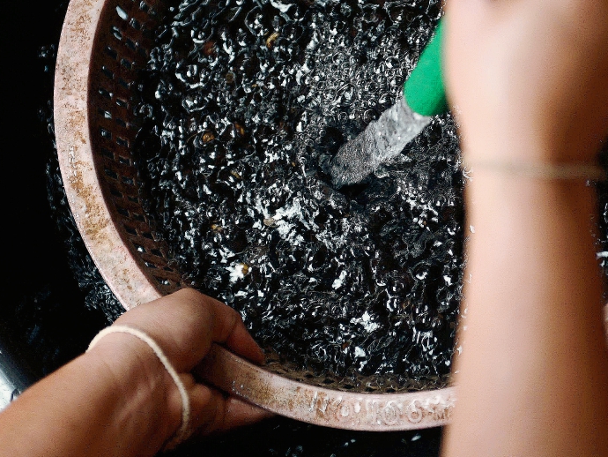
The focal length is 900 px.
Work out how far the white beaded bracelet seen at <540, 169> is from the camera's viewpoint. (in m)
0.347 m
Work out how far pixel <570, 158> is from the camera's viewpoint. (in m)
0.354 m
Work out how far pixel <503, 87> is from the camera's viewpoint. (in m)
0.352 m
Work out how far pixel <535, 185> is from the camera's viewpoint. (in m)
0.347 m
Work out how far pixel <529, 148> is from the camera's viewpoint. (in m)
0.346 m
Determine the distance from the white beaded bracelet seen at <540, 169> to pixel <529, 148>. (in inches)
0.4 in
